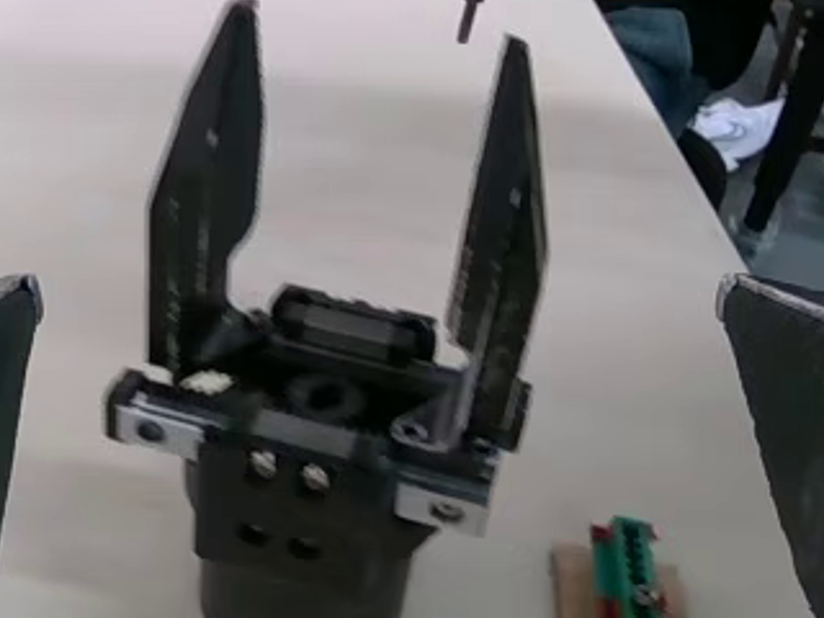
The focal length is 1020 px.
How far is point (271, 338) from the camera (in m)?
0.220
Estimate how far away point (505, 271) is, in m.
0.174
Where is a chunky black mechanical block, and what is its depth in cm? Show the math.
Pixel: (330, 444)
Opposite edges: (150, 302), (527, 387)
Size in pixels = sqrt((527 - 150)^2 + (387 - 302)^2) = 386 px
True size: about 7.3 cm
Distance from the camera = focal length * true size / size in pixels = 1020 * 7.3 / 386 = 19.3 cm
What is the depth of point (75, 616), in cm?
22.6
